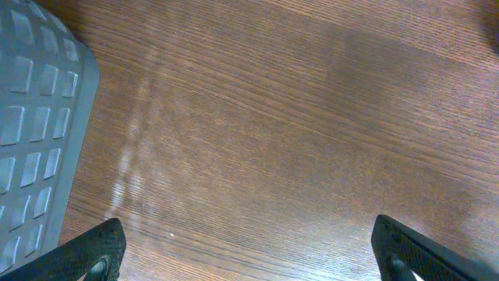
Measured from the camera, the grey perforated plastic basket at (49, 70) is 7 in away.
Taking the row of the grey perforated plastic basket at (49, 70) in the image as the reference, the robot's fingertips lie below it.
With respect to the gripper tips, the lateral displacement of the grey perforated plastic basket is 6 in to the left.
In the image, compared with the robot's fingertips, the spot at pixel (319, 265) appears lower.
